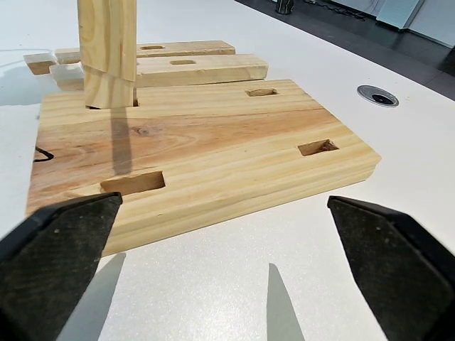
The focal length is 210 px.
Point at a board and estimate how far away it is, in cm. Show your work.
Location: (206, 141)
Edges: (30, 178), (379, 156)
Size in pixels = √((379 - 30)² + (178 - 156)²) = 350 px
Actual size ≈ 24.1 cm
Depth = focal length × actual size / size in pixels = 210 × 24.1 / 350 = 14.5 cm
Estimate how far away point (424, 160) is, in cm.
22.3
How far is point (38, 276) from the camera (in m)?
0.055
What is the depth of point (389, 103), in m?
0.296
